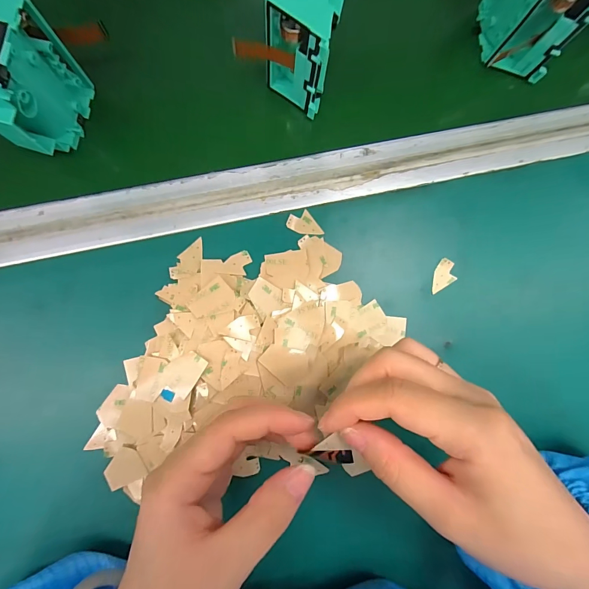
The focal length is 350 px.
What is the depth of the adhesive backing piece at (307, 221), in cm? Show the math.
Edges: (286, 226), (320, 226)
Actual size ~ 2.4 cm
Apparent size = 320 - 286 = 34 px
Depth = focal length * actual size / apparent size = 350 * 2.4 / 34 = 24.7 cm
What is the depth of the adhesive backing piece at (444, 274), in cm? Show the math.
Edges: (442, 258), (442, 290)
Actual size ~ 2.3 cm
Apparent size = 290 - 258 = 32 px
Depth = focal length * actual size / apparent size = 350 * 2.3 / 32 = 25.2 cm
